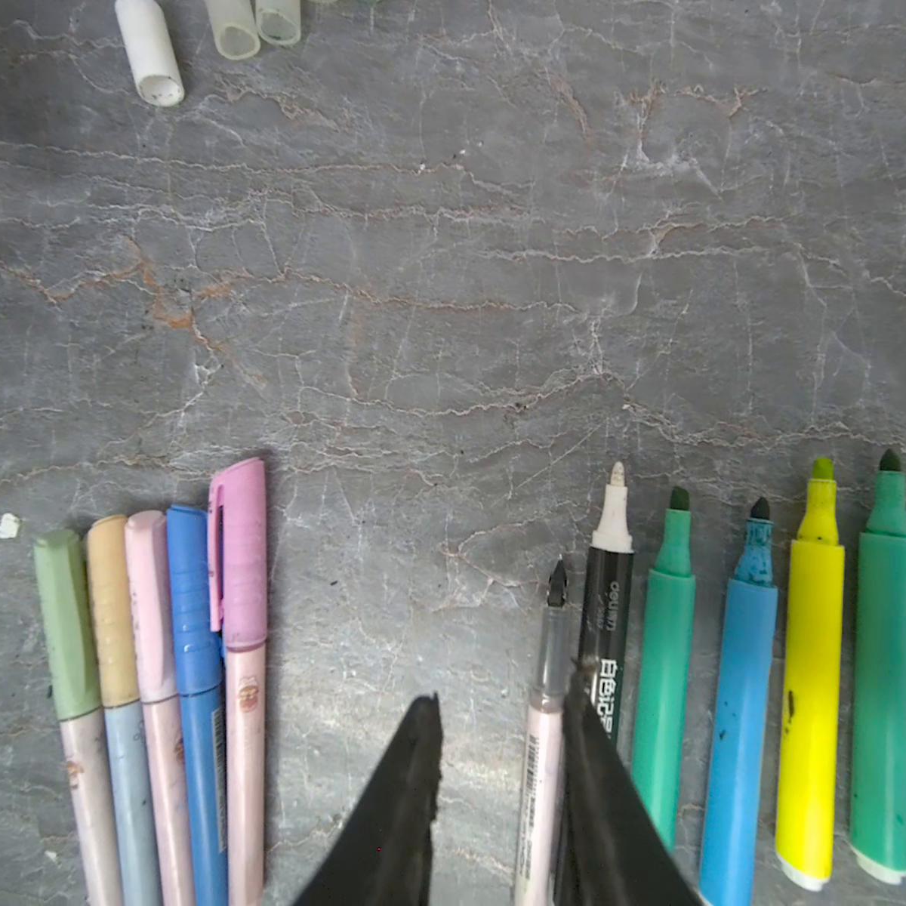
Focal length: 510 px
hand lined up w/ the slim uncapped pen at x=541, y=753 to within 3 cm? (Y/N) N
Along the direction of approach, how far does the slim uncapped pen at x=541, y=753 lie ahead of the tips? 4.0 cm
